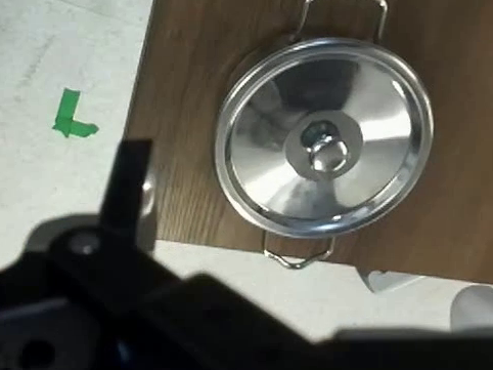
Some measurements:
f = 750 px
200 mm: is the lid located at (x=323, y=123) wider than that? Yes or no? No
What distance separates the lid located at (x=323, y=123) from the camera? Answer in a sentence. Its depth is about 319 mm.
